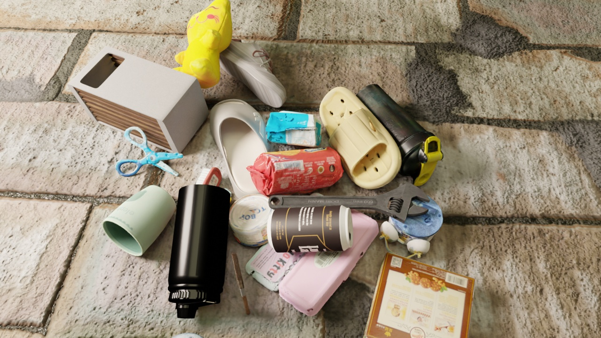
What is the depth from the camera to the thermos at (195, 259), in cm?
68.6
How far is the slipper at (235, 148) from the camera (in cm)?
84.0
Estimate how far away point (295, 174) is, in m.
0.737
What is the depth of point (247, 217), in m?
0.729
